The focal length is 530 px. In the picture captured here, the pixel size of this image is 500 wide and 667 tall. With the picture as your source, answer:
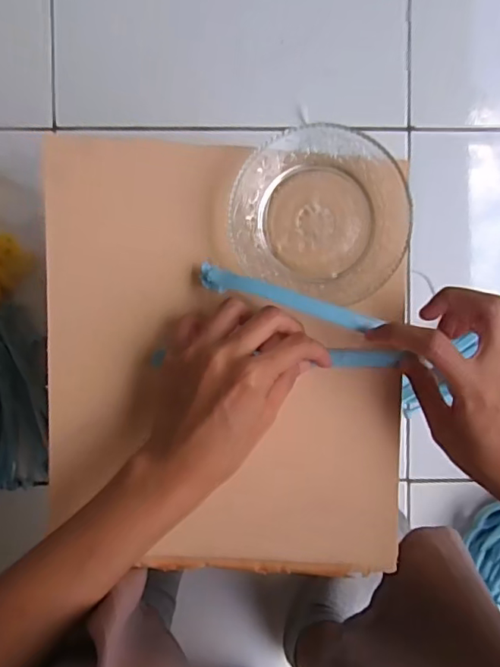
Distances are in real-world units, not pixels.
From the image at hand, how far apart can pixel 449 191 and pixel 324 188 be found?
12.21 inches

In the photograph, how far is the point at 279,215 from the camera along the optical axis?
358 mm

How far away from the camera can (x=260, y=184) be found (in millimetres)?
350

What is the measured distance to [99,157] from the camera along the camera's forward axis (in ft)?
1.117

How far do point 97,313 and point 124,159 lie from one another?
0.327ft

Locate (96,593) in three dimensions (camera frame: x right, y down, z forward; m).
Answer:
(-0.083, 0.141, 0.280)

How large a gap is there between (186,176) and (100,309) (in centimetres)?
10.4

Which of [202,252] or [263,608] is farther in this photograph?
[263,608]

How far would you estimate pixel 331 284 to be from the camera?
0.353m

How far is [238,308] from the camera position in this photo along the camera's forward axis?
330 mm

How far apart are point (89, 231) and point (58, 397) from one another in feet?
0.367

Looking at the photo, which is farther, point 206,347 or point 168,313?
point 168,313

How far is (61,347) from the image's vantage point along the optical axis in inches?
14.01

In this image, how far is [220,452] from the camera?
0.303 meters

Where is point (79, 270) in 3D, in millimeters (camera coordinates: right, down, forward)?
(-113, -41, 351)

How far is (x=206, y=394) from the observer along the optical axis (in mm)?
302

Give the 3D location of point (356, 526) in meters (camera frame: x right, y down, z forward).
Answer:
(0.071, 0.129, 0.349)

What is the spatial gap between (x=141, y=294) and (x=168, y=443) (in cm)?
10.9

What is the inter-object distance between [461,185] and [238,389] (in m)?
0.437

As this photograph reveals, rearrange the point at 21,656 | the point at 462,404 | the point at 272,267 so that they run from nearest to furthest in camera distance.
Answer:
the point at 21,656 < the point at 462,404 < the point at 272,267

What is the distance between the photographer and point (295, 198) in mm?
358

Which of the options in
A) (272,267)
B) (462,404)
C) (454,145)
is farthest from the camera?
(454,145)
